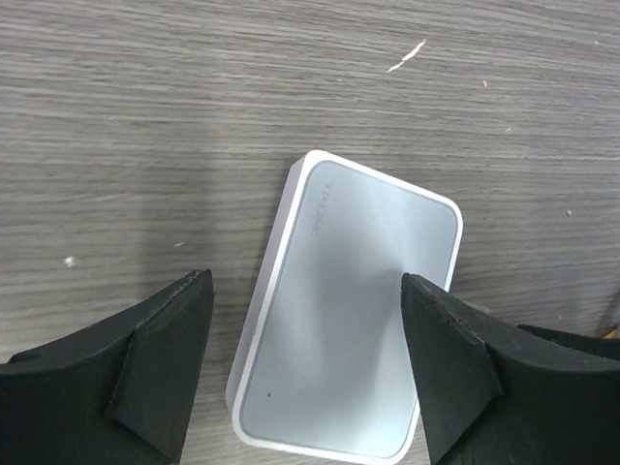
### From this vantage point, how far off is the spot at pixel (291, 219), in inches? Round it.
6 in

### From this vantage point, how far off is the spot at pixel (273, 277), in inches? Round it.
6 in

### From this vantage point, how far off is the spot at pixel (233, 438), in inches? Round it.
6 in

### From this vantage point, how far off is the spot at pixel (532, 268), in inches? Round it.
8 in

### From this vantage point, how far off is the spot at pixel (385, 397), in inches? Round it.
6 in

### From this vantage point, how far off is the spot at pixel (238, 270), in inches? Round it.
6 in

